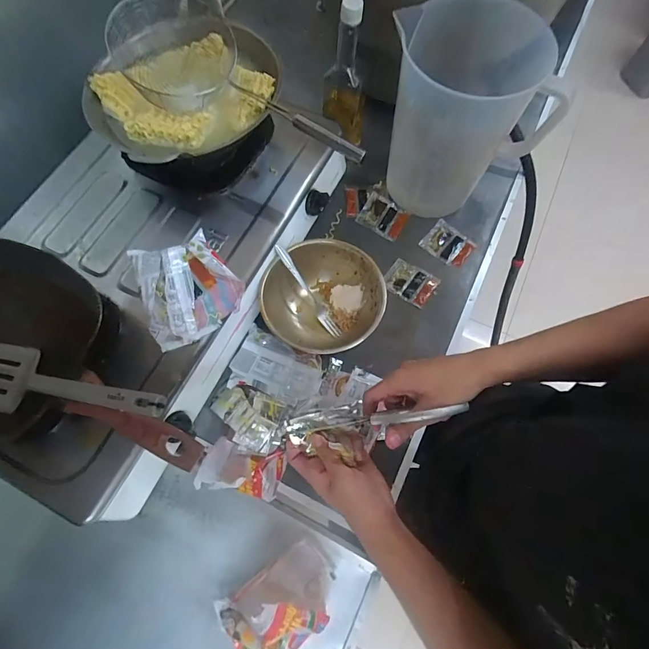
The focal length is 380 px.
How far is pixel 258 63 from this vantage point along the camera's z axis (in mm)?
604

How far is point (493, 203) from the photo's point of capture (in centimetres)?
71.3

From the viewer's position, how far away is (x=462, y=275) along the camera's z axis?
26.31 inches

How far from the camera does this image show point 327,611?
49.6 cm

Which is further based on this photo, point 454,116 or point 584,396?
point 454,116

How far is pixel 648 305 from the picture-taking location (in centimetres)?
38.1

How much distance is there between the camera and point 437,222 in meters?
0.71

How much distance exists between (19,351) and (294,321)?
1.231 feet

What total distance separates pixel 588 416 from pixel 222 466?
45.3 cm

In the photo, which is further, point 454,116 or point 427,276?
point 427,276

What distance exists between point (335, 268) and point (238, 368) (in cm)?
23.2

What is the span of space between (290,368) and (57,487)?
318 millimetres

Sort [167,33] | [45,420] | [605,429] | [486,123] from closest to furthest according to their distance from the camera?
[605,429] → [45,420] → [486,123] → [167,33]

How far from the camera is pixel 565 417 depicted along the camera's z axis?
1.350 ft

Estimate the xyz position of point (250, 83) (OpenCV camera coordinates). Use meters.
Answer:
(-0.108, -0.349, 0.548)

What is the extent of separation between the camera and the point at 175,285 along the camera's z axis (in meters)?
0.52

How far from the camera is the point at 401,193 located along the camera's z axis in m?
0.69

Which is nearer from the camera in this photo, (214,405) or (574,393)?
(574,393)

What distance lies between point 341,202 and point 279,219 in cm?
18.4

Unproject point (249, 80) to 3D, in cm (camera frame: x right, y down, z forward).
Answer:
(-10.9, -35.5, 54.9)

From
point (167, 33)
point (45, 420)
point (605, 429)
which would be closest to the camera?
point (605, 429)

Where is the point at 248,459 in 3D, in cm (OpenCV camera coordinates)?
(-10.6, 19.1, 53.2)

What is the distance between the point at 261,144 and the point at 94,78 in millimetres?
244
